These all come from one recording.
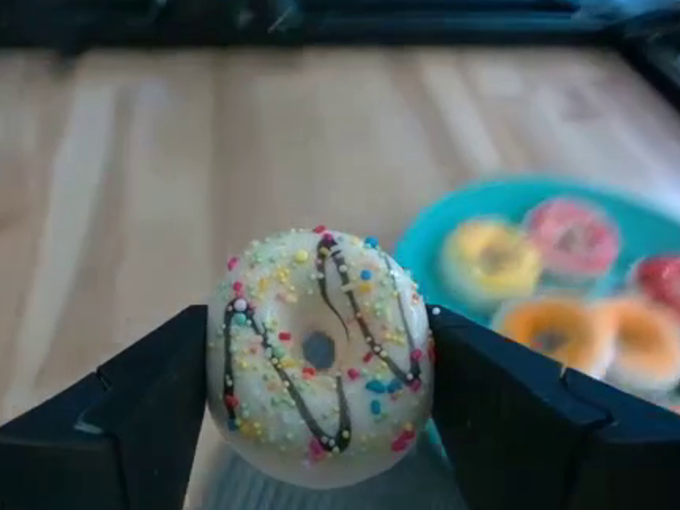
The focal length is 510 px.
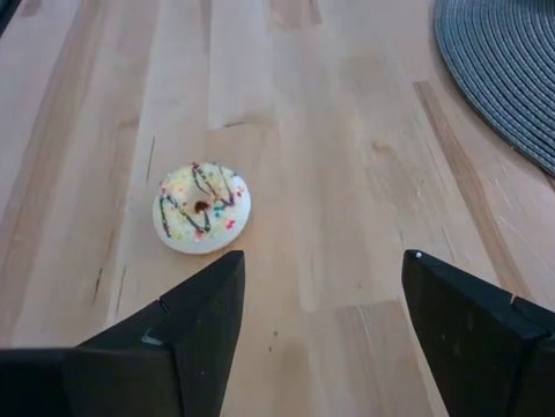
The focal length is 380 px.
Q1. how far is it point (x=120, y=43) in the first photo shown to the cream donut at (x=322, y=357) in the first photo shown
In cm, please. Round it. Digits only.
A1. 38

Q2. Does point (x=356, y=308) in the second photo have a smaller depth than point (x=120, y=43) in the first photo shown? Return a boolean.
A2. True

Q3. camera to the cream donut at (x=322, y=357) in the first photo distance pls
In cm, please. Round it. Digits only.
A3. 9

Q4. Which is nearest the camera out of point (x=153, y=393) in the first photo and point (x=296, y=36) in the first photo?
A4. point (x=153, y=393) in the first photo

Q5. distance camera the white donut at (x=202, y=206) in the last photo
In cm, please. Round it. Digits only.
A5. 18

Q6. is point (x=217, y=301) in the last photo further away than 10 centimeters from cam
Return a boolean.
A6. False

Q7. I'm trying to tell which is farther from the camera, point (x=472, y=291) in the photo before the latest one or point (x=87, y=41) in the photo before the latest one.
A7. point (x=87, y=41) in the photo before the latest one

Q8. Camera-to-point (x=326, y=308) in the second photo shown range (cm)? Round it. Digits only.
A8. 16

